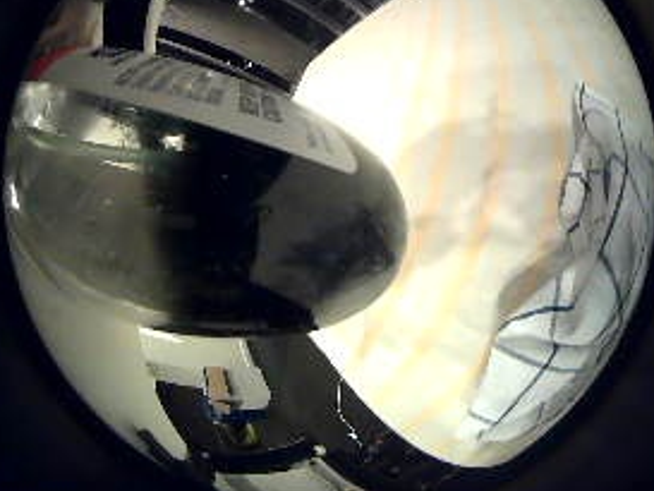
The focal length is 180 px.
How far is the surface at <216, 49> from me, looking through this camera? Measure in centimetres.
About 153.6 cm
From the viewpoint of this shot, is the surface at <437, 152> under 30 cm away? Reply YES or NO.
YES
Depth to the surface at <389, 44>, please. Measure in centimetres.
About 23.4 cm
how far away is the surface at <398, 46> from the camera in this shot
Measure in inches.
About 8.4 in
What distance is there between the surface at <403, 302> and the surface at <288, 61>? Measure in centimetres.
About 272.8 cm
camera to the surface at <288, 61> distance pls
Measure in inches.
About 57.8 in
